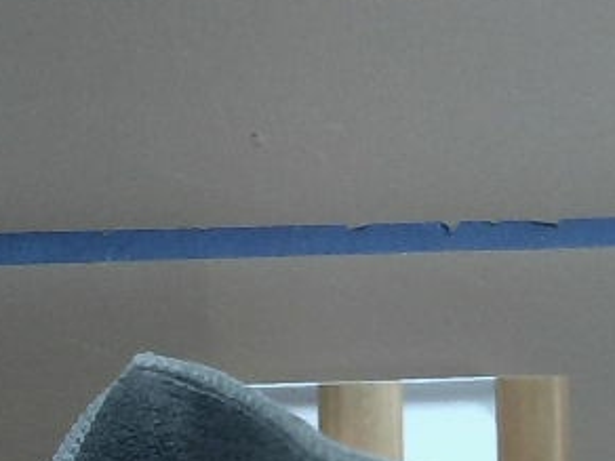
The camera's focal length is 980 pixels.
Please tell me the depth of pixel (x=291, y=30) as seen from the camera. (in cm)
Answer: 32.6
Estimate the distance from the camera to pixel (x=106, y=121). (in cm)
Answer: 31.5
Depth reading at pixel (x=154, y=211) (cm)?
Answer: 31.1
Roughly how far is pixel (x=291, y=30) from pixel (x=106, y=121) in the actual scene (cm)?
Answer: 6.6
